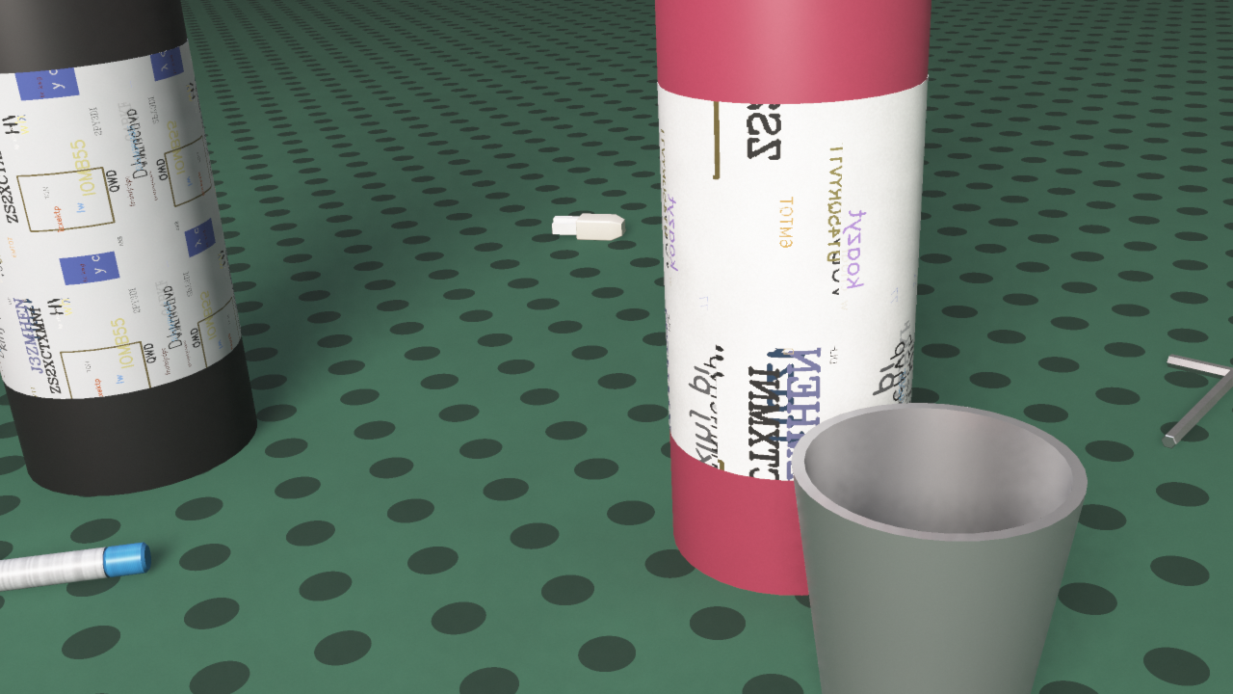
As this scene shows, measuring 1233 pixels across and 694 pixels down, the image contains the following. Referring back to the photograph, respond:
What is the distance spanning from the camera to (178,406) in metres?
0.445

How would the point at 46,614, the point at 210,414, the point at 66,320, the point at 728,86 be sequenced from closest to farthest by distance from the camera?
the point at 728,86 < the point at 46,614 < the point at 66,320 < the point at 210,414

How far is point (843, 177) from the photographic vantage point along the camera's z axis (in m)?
0.318

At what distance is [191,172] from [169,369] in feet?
0.236

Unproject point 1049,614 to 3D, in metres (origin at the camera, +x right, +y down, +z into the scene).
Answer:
(0.098, 0.060, 0.271)

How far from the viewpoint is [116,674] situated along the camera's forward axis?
0.348 m

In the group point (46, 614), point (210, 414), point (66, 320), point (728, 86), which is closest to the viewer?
point (728, 86)

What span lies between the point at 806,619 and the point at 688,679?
0.044 m

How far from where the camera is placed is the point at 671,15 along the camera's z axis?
0.321m

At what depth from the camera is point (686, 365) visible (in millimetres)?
358

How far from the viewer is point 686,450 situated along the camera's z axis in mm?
371

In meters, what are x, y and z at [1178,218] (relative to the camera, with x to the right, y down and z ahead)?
(0.321, -0.073, 0.689)

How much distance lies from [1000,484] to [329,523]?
0.231 meters

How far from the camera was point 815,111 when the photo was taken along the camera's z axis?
310 millimetres

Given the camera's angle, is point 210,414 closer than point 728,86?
No

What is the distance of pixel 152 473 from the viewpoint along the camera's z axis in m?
0.447

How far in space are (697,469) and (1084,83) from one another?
823 millimetres

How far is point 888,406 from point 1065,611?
0.101m

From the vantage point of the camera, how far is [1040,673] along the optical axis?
0.329 m

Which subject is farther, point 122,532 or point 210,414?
point 210,414

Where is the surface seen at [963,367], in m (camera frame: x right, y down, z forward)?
(0.148, 0.009, 0.515)

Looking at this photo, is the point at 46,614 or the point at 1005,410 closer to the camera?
the point at 46,614

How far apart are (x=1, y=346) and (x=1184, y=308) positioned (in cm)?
50.4
